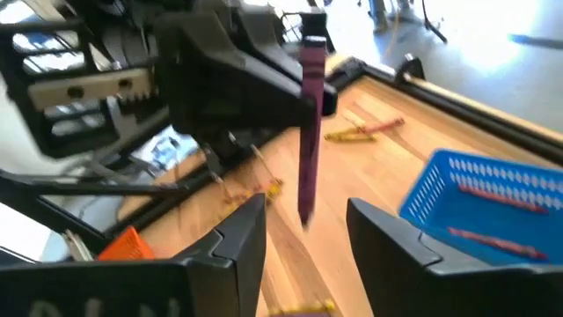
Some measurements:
How far apart sideways are the gripper tips and the blue basket at (x=493, y=202), and in what direction? A rough figure will do.
Answer:
Right: 24 cm
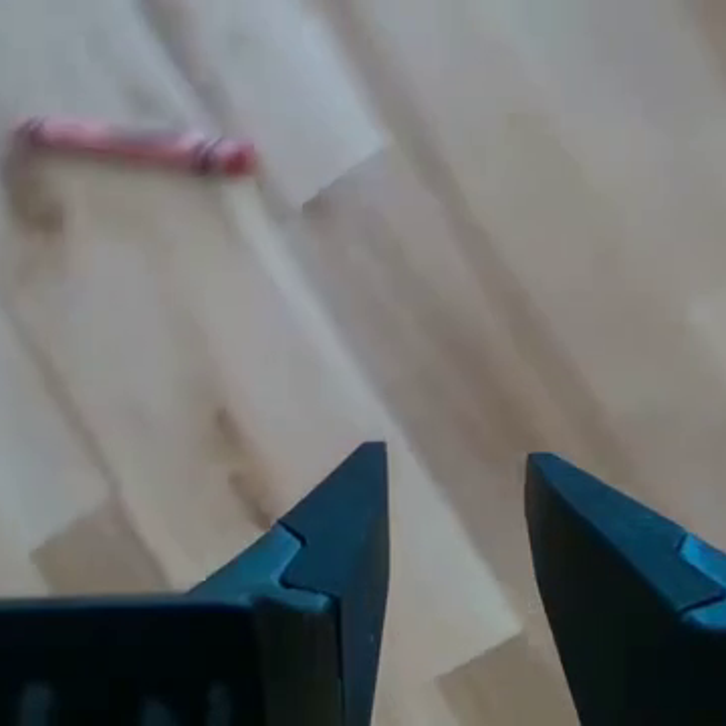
How far apart sideways are the gripper tips and the red crayon at (x=132, y=148), and in what direction? A rough figure will do.
Answer:
Left: 10 cm
